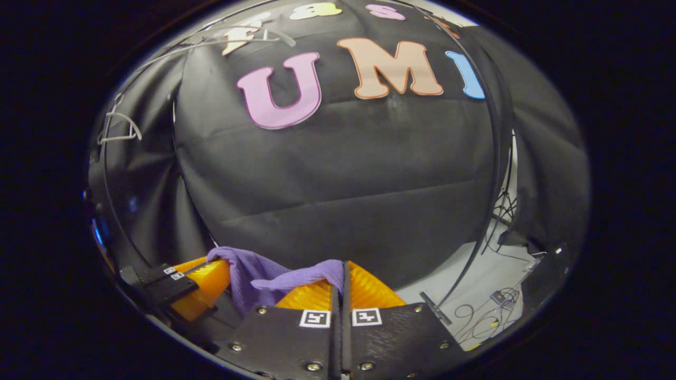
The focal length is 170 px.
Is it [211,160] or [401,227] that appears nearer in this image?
[211,160]

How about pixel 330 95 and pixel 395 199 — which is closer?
pixel 330 95

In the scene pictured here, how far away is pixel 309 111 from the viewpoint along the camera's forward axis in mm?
438

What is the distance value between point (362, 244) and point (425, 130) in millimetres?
505

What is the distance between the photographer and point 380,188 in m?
0.520

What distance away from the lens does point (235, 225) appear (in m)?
0.497

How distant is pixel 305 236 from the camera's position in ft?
1.868

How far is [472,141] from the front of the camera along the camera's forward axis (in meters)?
0.470

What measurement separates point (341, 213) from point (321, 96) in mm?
422

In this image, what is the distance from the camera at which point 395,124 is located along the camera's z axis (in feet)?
1.497

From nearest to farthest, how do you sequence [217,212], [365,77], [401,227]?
[365,77] → [217,212] → [401,227]

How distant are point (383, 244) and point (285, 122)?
0.581 m

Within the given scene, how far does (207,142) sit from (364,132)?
0.494 m

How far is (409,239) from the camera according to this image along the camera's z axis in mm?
595

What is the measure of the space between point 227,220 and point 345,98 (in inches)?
22.92

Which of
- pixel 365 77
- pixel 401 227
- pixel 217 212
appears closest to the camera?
pixel 365 77

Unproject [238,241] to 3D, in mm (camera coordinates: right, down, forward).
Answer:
(-367, 199, 517)

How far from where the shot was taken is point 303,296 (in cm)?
8.7

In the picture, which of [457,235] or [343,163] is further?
[457,235]

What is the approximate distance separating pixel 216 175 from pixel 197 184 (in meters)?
0.077

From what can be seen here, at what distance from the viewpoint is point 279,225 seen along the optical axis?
0.552 m

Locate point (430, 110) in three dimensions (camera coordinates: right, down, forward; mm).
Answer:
(307, -318, 437)

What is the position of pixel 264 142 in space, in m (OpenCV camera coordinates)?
(-0.230, -0.184, 0.469)
